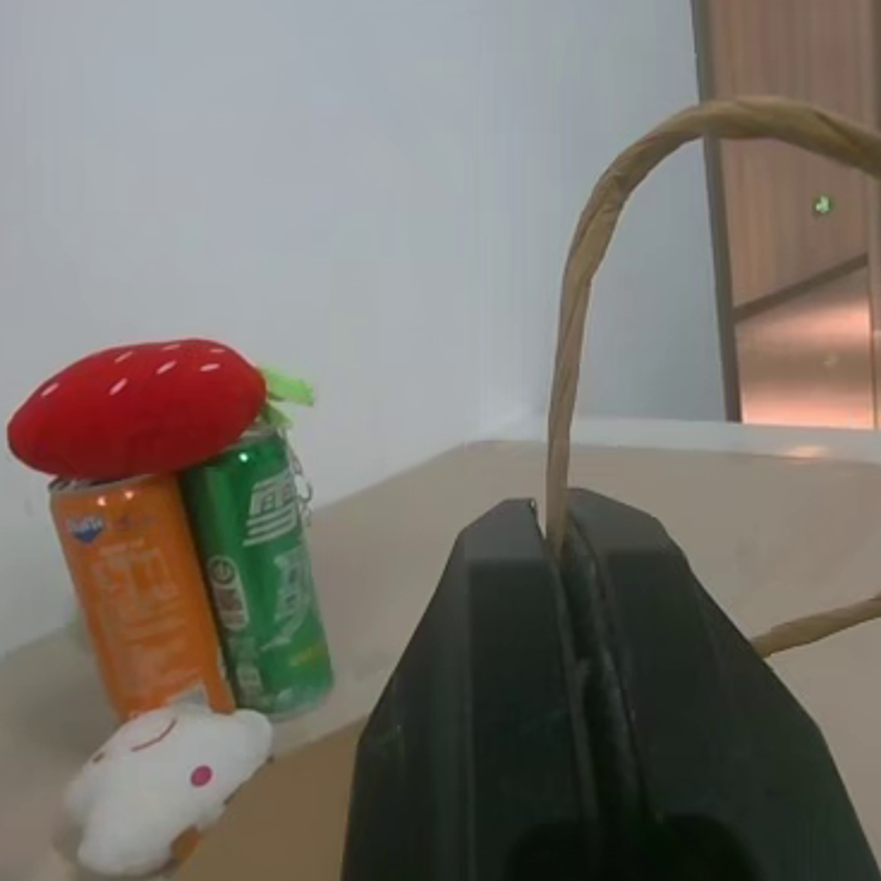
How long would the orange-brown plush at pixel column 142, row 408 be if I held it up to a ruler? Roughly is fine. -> It's about 11 cm long.
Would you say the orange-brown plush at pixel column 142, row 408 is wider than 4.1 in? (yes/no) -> no
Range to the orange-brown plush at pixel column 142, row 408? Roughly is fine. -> Approximately 41 cm.
